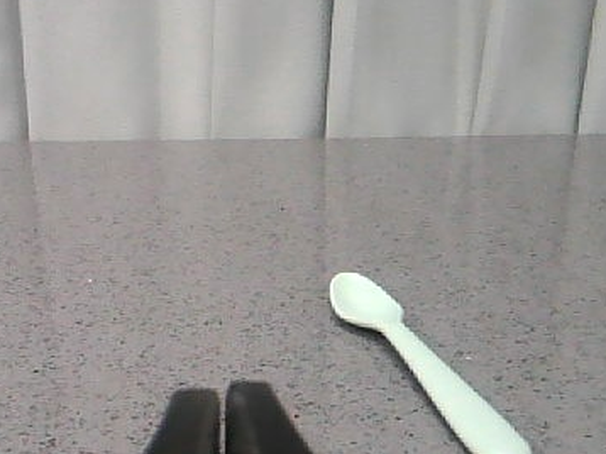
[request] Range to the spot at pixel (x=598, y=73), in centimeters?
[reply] 78cm, roughly.
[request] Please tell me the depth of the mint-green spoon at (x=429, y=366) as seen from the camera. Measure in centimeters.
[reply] 37cm.
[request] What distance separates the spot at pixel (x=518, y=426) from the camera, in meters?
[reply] 0.35m, roughly.
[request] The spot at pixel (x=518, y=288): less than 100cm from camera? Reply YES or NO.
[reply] YES.
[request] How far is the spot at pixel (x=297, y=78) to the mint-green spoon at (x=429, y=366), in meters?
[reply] approx 0.44m
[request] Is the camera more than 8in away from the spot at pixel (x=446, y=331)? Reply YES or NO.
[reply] YES.
